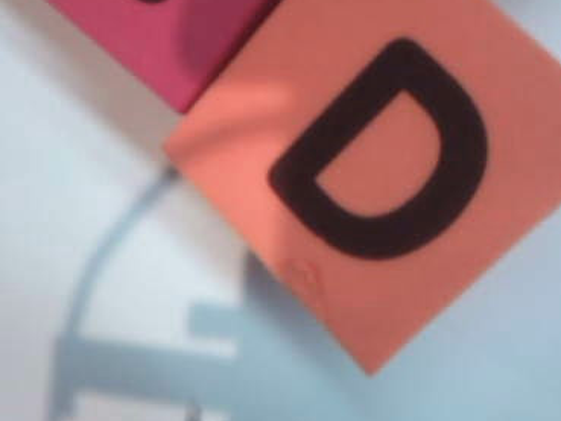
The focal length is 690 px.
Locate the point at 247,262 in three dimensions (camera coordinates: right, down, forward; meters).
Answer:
(-0.008, 0.012, 0.163)

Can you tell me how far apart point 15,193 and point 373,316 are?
11.4 centimetres

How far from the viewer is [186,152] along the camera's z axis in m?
0.111

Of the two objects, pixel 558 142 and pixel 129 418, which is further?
pixel 129 418

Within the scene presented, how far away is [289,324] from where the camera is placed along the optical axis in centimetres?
16.1

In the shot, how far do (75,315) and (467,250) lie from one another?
0.371 ft

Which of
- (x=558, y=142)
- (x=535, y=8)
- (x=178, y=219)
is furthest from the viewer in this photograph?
(x=178, y=219)

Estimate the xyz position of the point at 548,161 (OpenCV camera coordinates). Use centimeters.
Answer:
(3.7, -0.7, 9.5)

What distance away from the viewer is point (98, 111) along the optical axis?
0.171 meters

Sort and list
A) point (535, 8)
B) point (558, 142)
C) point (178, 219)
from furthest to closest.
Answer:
point (178, 219)
point (535, 8)
point (558, 142)

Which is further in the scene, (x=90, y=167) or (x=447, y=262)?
(x=90, y=167)

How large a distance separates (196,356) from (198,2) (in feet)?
0.300

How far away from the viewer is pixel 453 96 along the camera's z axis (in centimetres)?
9.8

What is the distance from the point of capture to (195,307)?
16.8 cm

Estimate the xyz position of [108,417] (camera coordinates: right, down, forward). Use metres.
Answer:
(-0.043, 0.052, 0.177)

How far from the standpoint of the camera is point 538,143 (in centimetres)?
9.5

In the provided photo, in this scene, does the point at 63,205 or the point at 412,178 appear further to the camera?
the point at 63,205

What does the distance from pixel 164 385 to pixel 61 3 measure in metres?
0.097

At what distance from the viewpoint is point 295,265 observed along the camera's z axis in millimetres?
107

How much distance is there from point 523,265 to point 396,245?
5.6 centimetres

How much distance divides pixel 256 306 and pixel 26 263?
0.063 m

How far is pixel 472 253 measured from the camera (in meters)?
0.099

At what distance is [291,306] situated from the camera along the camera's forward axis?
161 mm
